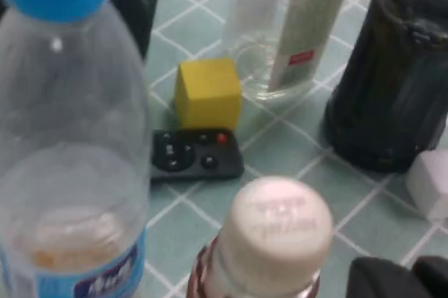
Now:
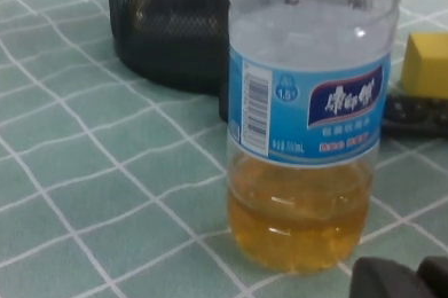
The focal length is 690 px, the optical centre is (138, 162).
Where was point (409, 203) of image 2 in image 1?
[179, 266]
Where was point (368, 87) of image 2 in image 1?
[125, 266]
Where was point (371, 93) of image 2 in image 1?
[129, 265]
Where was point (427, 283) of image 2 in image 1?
on the gripper
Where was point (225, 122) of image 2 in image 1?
hidden
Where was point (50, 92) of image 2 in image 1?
out of view
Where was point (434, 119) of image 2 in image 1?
[202, 163]
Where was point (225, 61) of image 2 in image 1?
hidden
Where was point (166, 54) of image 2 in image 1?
out of view
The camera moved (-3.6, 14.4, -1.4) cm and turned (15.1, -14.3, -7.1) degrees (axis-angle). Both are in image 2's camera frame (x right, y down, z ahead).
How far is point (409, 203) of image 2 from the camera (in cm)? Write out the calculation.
In image 1: (179, 266)
Lens distortion: small
With the camera's turn undone = (179, 266) rotated by (-15.1, 14.3, 7.1) degrees = (342, 492)
Parallax in y = 492 - 203 = 289 px
Pixels from centre = 492 - 162 = 330 px
Depth = (focal length * move down - pixels from centre * move ahead) / parallax = (690 * 14.4 - 330 * (-1.4)) / 289 = (9936 - (-462)) / 289 = 10398 / 289 = 36.0 cm
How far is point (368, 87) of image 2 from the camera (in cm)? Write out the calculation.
In image 1: (125, 266)
Lens distortion: small
With the camera's turn undone = (125, 266) rotated by (-15.1, 14.3, 7.1) degrees = (280, 479)
Parallax in y = 479 - 87 = 392 px
Pixels from centre = 479 - 162 = 317 px
Depth = (focal length * move down - pixels from centre * move ahead) / parallax = (690 * 14.4 - 317 * (-1.4)) / 392 = (9936 - (-443.8)) / 392 = 10379.8 / 392 = 26.5 cm
